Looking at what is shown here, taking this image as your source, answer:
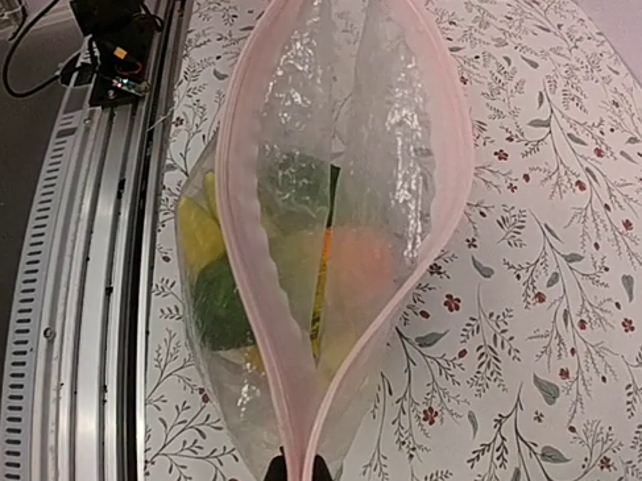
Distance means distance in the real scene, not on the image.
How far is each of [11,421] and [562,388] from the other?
51.2 centimetres

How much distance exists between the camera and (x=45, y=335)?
1.193 ft

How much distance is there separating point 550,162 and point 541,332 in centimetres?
21.3

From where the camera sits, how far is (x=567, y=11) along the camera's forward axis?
0.665 m

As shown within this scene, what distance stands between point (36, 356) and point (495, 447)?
1.390 ft

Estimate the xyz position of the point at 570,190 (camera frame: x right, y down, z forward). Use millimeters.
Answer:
(288, -57, 464)

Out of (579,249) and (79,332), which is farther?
(579,249)

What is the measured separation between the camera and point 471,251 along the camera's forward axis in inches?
16.68

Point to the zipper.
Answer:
[240, 247]

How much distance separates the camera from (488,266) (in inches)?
16.36

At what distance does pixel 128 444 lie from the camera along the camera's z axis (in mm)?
331

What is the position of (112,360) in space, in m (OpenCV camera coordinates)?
(-0.186, 0.108, 0.363)

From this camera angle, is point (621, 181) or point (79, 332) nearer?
point (79, 332)

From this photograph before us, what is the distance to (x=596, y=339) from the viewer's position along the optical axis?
1.244 ft

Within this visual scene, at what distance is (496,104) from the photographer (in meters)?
0.526

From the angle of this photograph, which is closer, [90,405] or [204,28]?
[90,405]

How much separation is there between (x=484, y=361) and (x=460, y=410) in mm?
49

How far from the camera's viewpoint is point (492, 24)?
0.619 m
